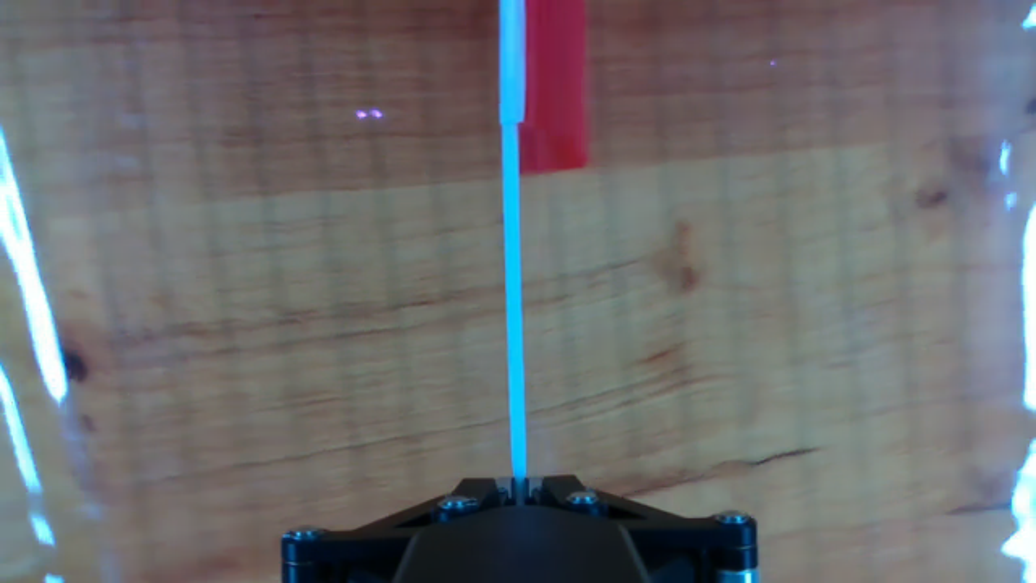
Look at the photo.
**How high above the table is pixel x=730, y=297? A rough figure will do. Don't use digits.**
Zero centimetres.

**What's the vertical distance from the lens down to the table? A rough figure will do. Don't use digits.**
Fifty-one centimetres.

